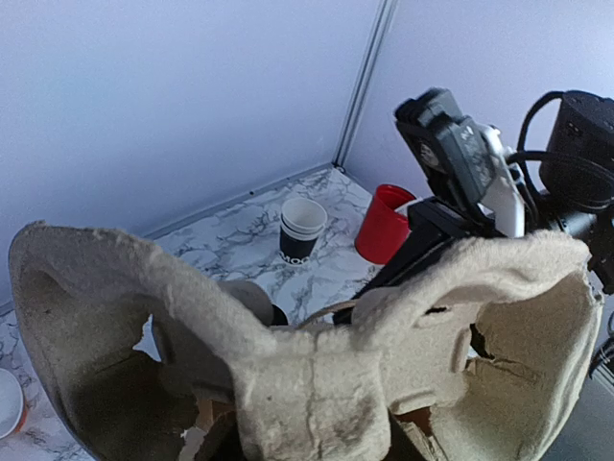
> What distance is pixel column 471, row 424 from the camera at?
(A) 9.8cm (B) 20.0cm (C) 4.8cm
A
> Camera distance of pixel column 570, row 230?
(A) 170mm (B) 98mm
A
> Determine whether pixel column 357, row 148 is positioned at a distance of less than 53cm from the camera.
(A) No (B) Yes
A
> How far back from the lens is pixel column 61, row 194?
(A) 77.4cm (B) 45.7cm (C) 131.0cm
B
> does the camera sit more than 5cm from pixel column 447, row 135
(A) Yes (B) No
A
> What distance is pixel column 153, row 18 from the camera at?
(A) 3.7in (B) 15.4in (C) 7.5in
B
